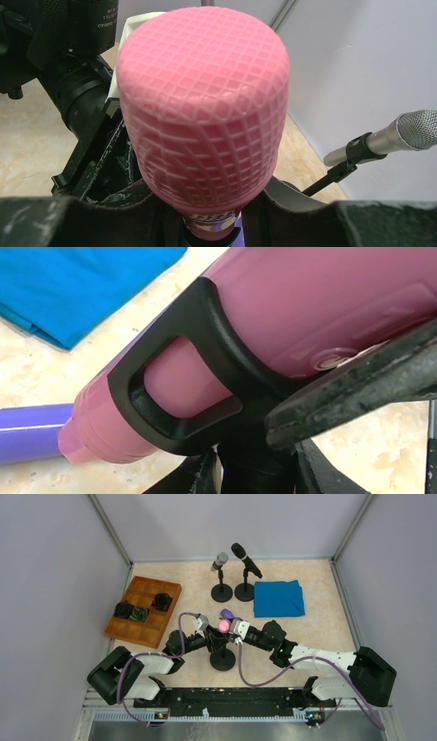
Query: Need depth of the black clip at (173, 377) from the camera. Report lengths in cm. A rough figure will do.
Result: The depth of the black clip at (173, 377) is 10 cm.
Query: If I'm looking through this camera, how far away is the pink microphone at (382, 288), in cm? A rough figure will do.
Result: From where the picture was taken, the pink microphone at (382, 288) is about 7 cm away.
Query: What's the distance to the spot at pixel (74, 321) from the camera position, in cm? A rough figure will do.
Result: The spot at pixel (74, 321) appears at a camera distance of 37 cm.
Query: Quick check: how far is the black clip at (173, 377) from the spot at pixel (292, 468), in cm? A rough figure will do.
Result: distance from the black clip at (173, 377) to the spot at pixel (292, 468) is roughly 5 cm
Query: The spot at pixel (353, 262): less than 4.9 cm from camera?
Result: no
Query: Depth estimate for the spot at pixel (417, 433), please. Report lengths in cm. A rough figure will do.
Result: The camera is separated from the spot at pixel (417, 433) by 40 cm.
